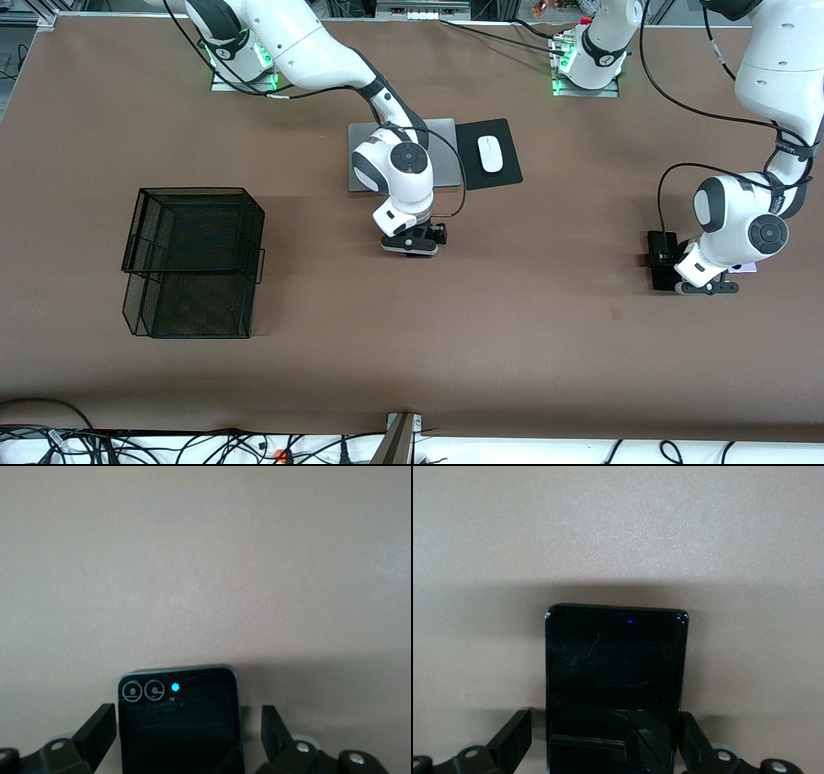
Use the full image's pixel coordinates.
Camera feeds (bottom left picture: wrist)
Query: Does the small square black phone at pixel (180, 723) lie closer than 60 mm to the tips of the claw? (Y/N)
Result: Y.
